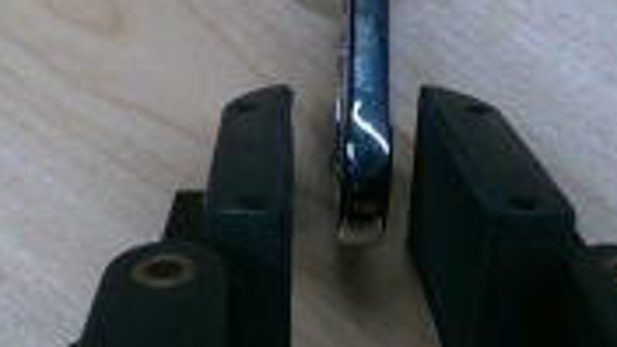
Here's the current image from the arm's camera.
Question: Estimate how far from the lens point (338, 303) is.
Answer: approximately 11.1cm

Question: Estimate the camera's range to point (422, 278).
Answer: approximately 10.4cm

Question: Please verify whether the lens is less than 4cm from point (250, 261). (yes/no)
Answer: no

